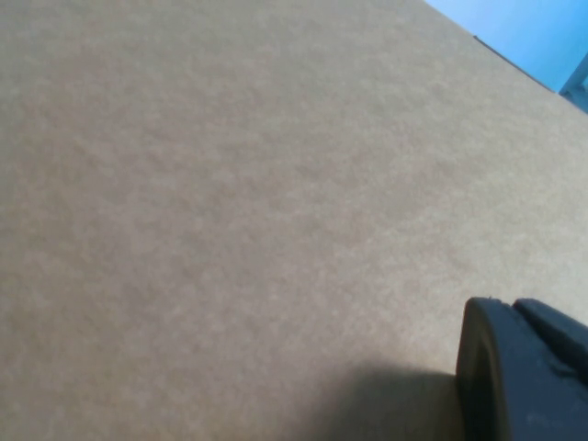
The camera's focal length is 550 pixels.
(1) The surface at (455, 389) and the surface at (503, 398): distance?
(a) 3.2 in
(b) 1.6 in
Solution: b
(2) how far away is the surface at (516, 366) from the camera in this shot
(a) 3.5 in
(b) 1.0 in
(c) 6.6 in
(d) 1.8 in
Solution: a
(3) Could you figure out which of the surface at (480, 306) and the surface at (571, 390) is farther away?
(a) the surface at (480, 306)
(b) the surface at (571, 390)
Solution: a
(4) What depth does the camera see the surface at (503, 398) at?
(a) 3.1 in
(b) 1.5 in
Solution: a
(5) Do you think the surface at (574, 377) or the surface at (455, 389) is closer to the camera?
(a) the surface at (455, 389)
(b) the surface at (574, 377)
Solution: b
